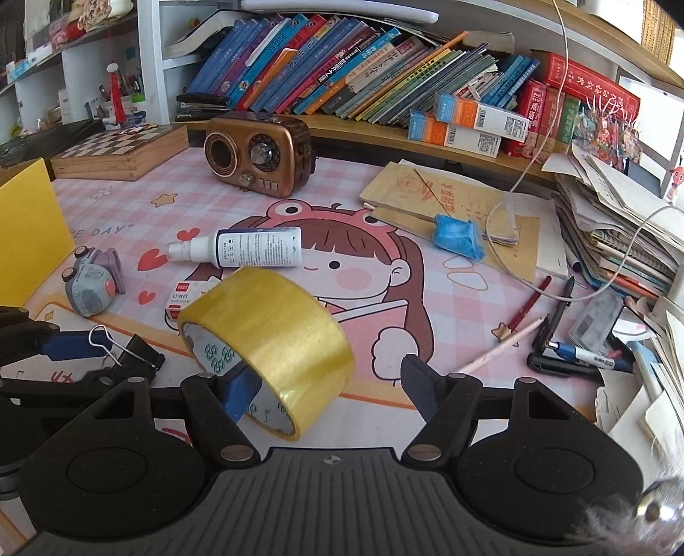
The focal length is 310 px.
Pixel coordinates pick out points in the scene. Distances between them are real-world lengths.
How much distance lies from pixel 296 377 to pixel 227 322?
36 mm

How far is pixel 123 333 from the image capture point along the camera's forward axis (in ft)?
0.689

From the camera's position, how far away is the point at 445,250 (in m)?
0.301

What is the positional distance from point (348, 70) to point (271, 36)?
151 mm

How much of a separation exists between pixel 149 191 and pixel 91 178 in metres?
0.180

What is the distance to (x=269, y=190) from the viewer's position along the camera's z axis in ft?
1.157

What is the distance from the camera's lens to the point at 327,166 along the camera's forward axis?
0.433m

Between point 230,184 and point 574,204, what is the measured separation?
420 mm

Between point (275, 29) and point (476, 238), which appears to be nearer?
point (476, 238)

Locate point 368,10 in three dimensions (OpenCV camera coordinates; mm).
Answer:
(60, -420, 354)

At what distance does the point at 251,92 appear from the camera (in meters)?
0.498

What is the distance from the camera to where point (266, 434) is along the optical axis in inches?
6.59

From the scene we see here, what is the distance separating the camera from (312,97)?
0.484 meters

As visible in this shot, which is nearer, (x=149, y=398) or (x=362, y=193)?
(x=149, y=398)

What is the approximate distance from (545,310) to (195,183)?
439 millimetres

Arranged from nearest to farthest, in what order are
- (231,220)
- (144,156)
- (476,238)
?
(476,238) → (231,220) → (144,156)

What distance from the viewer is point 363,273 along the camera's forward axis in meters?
0.272

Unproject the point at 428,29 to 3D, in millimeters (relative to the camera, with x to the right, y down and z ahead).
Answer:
(162, -416, 380)

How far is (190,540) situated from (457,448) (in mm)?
55

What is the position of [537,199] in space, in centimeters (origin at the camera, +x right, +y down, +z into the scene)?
(29.9, -12.2, 37.7)

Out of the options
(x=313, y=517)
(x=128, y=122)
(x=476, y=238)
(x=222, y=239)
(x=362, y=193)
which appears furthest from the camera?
(x=128, y=122)

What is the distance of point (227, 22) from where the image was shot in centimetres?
39.7

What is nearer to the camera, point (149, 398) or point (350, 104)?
point (149, 398)
